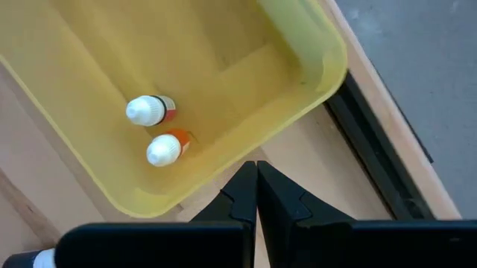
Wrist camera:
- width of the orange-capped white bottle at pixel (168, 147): 2 centimeters.
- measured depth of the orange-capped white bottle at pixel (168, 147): 14 centimeters.
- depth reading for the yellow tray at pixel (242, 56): 17 centimeters.
